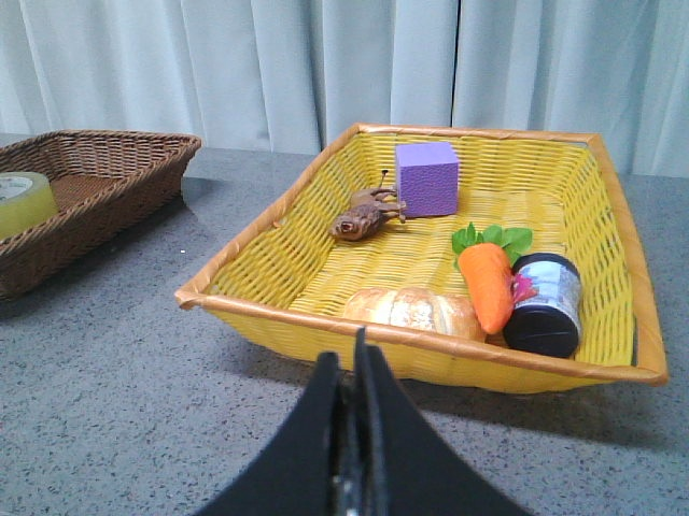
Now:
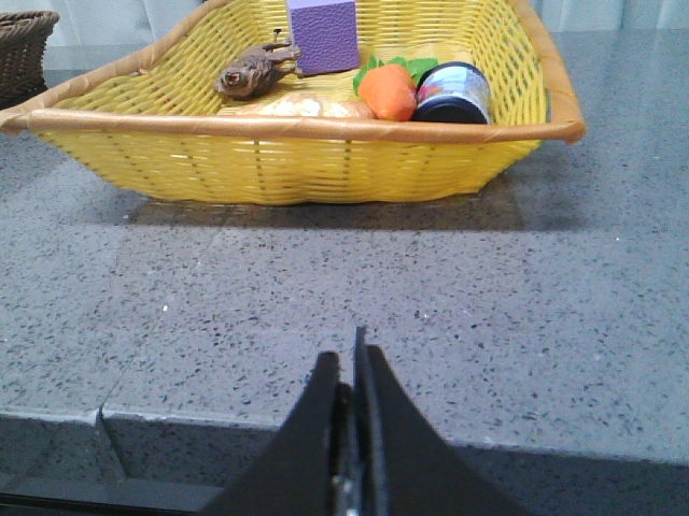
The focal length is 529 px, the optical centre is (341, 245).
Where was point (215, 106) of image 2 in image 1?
[329, 248]
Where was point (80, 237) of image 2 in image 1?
[222, 387]
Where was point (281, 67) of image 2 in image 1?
[387, 213]
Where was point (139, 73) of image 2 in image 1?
[273, 226]
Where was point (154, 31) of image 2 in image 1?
[272, 144]
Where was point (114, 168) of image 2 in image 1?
[256, 335]
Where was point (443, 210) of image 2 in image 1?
[531, 404]
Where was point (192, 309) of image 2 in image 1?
hidden
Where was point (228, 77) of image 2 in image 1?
[343, 226]
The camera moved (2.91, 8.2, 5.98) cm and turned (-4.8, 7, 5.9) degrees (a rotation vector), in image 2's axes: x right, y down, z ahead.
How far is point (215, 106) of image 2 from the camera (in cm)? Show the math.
In image 1: (329, 248)
Lens distortion: small
Corrected for the turn = (329, 248) rotated by (4.8, -7, -5.9) degrees = (262, 208)
Parallax in y = 208 - 106 = 102 px
Pixels from centre = 208 - 245 = -37 px
Depth = (focal length * move down - pixels from centre * move ahead) / parallax = (529 * 8.2 - (-37) * 5.98) / 102 = (4337.8 - (-221.26)) / 102 = 4559.06 / 102 = 44.7 cm
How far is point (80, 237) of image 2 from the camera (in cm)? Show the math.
In image 1: (222, 387)
Lens distortion: small
Corrected for the turn = (222, 387) rotated by (4.8, -7, -5.9) degrees = (168, 359)
Parallax in y = 359 - 237 = 122 px
Pixels from centre = 359 - 245 = 114 px
Depth = (focal length * move down - pixels from centre * move ahead) / parallax = (529 * 8.2 - 114 * 5.98) / 122 = (4337.8 - 681.72) / 122 = 3656.08 / 122 = 30.0 cm
